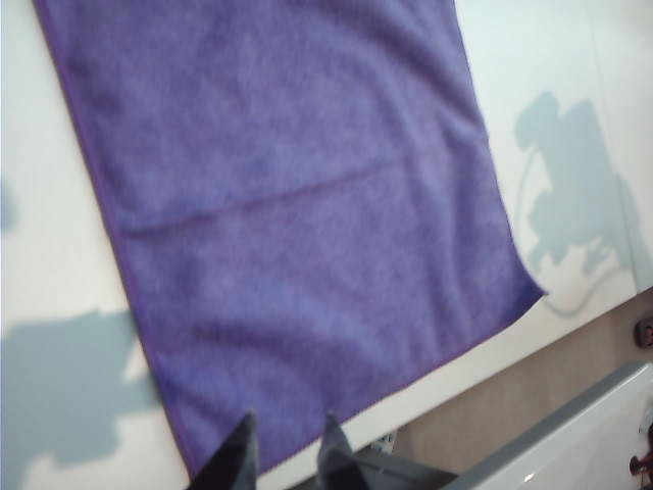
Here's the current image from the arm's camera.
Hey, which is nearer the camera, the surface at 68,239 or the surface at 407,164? the surface at 68,239
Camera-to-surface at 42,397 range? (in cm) approx. 20.1 cm
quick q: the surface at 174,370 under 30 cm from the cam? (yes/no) yes
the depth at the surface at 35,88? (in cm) approx. 20.9 cm
